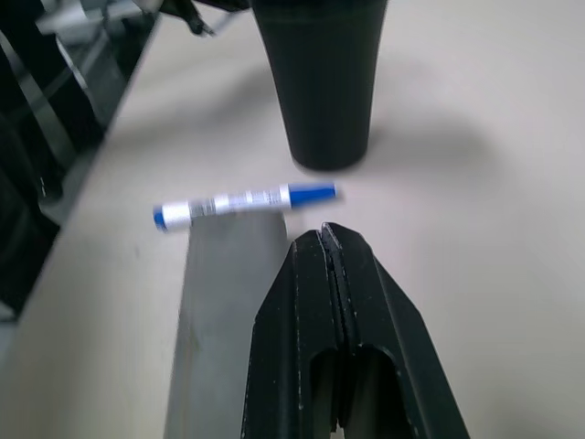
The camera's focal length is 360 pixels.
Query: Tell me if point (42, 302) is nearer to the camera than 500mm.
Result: yes
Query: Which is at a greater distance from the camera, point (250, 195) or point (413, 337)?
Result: point (250, 195)
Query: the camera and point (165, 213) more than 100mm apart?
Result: yes
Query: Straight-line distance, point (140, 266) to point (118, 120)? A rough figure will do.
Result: 215mm
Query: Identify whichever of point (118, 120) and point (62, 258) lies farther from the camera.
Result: point (118, 120)
